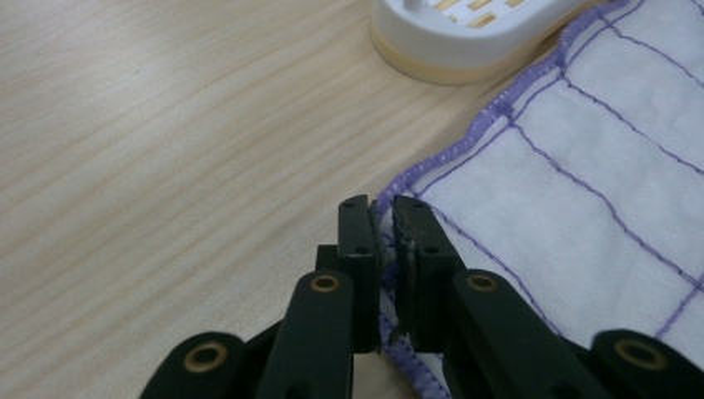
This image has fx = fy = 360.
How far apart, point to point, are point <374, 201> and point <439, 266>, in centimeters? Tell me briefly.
It's about 3.7 centimeters.
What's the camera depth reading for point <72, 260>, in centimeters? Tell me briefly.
The camera is 12.0 centimeters from point <72, 260>.
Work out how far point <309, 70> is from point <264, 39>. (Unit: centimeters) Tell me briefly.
~2.9 centimeters
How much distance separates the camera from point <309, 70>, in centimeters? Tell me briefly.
It's about 15.7 centimeters away.
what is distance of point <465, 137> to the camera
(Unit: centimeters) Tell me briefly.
13.6 centimeters, roughly.
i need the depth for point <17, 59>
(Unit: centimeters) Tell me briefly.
About 15.8 centimeters.
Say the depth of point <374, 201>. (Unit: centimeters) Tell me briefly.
10.8 centimeters.
